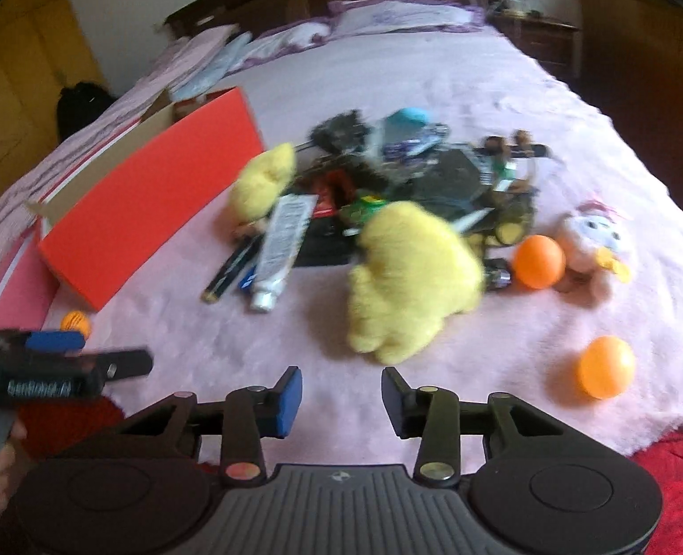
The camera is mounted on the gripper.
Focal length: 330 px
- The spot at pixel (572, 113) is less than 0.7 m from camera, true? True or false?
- True
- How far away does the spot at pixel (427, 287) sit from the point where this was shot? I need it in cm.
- 19.2 cm
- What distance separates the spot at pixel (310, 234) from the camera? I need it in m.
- 0.286 m
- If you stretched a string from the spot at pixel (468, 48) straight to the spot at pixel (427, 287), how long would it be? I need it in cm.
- 100.0 cm
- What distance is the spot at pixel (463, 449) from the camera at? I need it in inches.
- 6.1 in
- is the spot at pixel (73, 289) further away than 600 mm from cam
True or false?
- False
